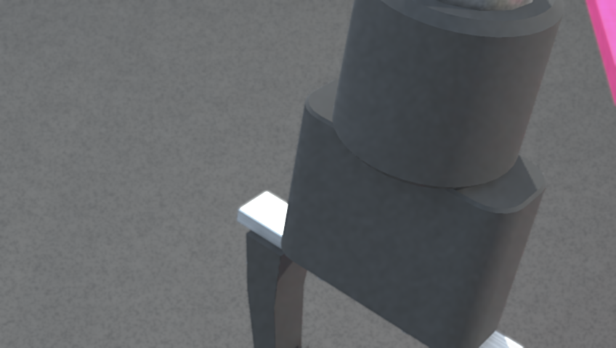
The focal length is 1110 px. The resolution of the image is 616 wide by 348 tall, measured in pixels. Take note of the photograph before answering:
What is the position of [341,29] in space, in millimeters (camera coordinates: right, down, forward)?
(81, -345, 2645)

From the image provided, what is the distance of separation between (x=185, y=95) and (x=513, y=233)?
2.137m

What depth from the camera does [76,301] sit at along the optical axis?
6.350 feet

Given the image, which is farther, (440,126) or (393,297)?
(393,297)

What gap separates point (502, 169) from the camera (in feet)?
1.039

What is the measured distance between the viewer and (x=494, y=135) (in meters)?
0.304

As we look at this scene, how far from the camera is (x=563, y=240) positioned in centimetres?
208.6

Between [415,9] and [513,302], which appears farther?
[513,302]

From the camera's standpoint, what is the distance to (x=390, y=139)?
12.02 inches

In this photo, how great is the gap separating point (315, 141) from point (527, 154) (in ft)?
6.557

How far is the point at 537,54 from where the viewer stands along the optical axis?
11.59 inches

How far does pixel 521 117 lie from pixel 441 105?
2.7 centimetres

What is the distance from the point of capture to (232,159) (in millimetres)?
2253

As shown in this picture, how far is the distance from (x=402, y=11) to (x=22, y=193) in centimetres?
196.1

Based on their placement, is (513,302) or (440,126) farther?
(513,302)

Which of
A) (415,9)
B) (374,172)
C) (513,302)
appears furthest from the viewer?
(513,302)

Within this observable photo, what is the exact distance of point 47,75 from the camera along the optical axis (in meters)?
2.469

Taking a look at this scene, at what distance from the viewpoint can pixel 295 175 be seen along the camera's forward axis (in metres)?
0.355

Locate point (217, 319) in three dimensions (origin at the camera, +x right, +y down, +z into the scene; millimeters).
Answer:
(-156, 251, 1911)

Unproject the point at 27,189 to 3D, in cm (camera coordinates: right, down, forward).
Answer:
(-54.8, 3.0, 216.6)

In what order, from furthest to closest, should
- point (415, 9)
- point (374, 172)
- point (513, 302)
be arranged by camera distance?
point (513, 302) → point (374, 172) → point (415, 9)

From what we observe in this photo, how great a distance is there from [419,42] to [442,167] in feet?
0.127

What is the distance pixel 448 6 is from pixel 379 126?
40 mm
